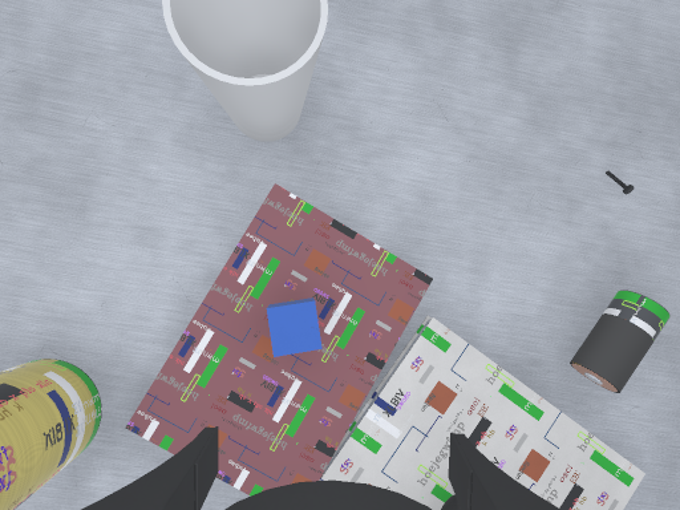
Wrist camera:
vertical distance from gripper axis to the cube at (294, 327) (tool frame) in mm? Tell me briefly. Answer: Roughly 11 mm up.
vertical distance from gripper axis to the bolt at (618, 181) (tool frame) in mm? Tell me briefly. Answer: Roughly 97 mm up.
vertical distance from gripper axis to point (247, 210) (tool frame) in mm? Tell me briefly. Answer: Roughly 77 mm up.
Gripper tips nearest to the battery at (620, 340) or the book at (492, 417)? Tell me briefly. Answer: the book
